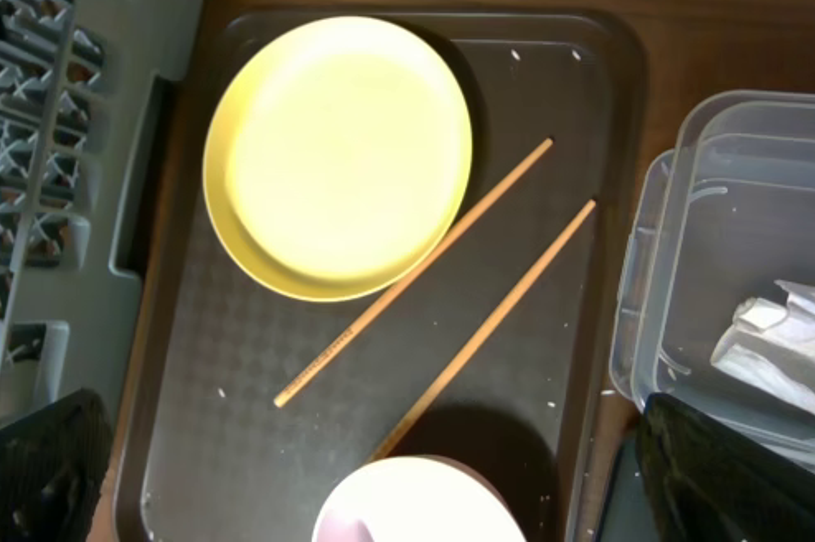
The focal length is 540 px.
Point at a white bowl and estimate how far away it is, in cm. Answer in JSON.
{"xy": [421, 499], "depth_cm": 30.8}
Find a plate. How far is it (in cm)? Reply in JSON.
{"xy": [335, 163], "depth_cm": 35.8}
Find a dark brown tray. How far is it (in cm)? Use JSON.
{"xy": [236, 462], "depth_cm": 36.3}
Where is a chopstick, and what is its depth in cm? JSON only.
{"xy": [530, 160], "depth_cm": 31.7}
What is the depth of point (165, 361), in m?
0.390
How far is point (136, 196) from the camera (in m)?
0.394
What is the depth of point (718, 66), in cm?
29.1
